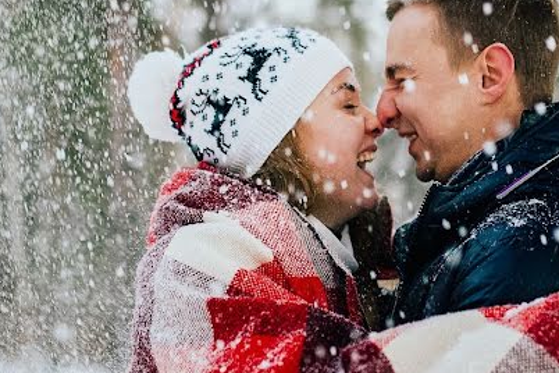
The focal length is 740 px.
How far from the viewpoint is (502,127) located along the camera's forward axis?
190 cm

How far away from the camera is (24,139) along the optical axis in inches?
161

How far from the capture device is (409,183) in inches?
229

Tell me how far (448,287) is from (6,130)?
10.4ft

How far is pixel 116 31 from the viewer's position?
369 centimetres

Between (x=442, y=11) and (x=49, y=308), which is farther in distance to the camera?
(x=49, y=308)

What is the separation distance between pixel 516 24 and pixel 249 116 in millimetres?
731

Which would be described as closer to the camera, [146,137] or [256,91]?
[256,91]

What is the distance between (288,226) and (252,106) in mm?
399

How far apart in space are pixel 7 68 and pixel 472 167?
3.02m

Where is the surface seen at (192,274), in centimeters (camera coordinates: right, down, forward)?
(-17, 17, 147)

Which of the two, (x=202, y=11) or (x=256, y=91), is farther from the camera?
(x=202, y=11)

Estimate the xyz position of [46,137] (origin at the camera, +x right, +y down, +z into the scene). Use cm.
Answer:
(-128, -27, 405)

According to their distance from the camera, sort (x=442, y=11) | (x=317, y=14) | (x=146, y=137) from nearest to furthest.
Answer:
1. (x=442, y=11)
2. (x=146, y=137)
3. (x=317, y=14)

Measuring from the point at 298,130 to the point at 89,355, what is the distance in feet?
9.69

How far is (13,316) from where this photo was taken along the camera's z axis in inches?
182

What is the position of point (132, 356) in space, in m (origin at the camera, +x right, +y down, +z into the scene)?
(-0.30, 0.35, 1.55)

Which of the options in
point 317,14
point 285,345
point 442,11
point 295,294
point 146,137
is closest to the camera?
point 285,345

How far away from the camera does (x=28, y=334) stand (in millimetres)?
4484

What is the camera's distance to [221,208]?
1.70 meters

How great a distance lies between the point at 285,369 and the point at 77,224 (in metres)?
3.18

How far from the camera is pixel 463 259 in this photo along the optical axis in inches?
61.2

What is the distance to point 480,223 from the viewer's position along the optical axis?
162cm
